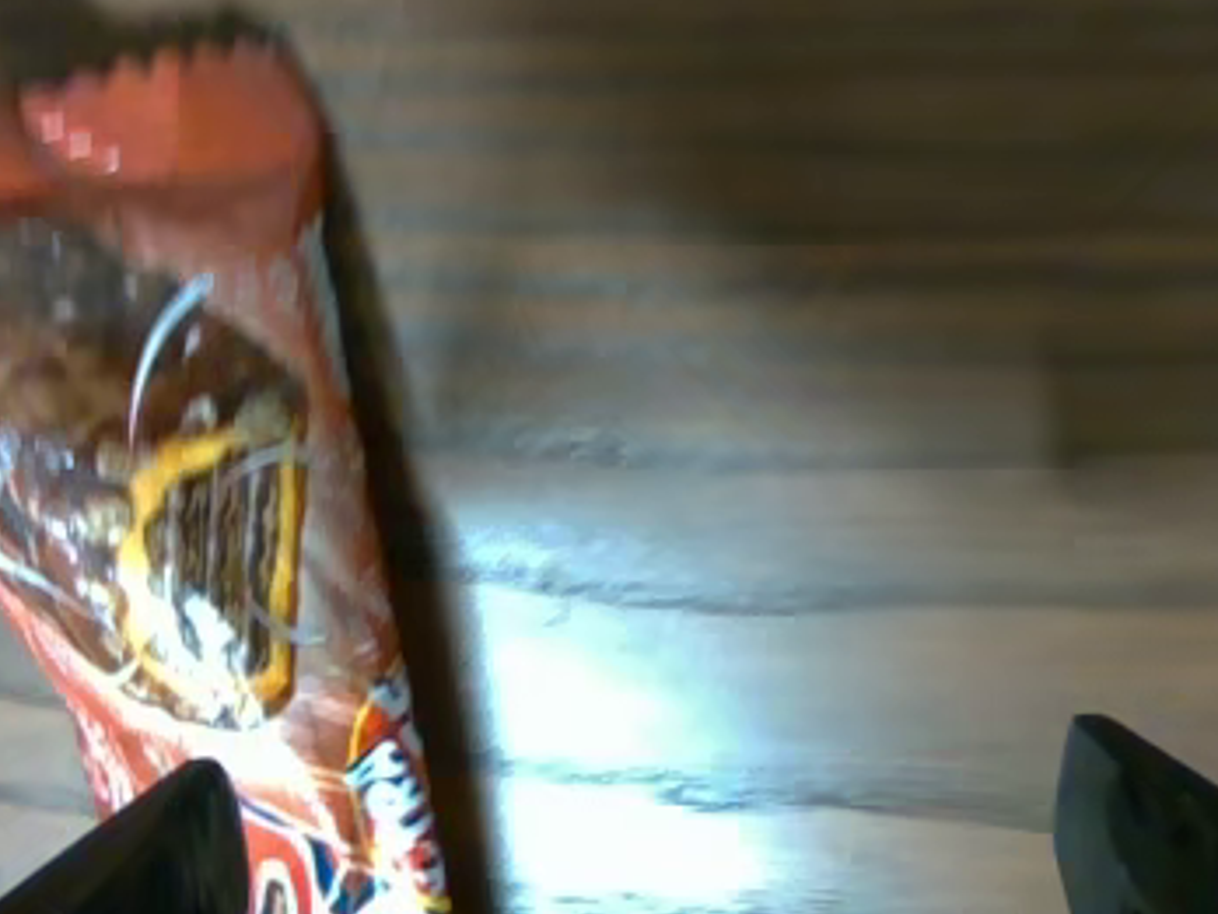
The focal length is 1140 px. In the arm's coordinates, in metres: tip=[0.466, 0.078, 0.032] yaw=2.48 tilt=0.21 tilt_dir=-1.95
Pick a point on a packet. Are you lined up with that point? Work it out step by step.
Packet: pixel (40, 264)
Going straight down, the gripper lands at: (635, 654)
Gap right in the picture ~ -0.053 m
Gap up in the picture ~ 0.045 m
Picture right, in the arm's axes = (cos(yaw), sin(yaw)) = (cos(2.48), sin(2.48)) = (-0.789, 0.614)
Picture up, in the arm's axes = (-sin(yaw), cos(yaw)) = (-0.614, -0.789)
Move = gap right * picture right + gap up * picture up = -0.053 * (-0.789, 0.614) + 0.045 * (-0.614, -0.789) = (0.014, -0.068) m
Goal = tip + move = (0.466, 0.078) + (0.014, -0.068) = (0.480, 0.010) m
Distance to move = sqrt(0.014**2 + (-0.068)**2) = 0.069 m
Lined up (within 0.02 m)? 0.069 >= 0.02, so no
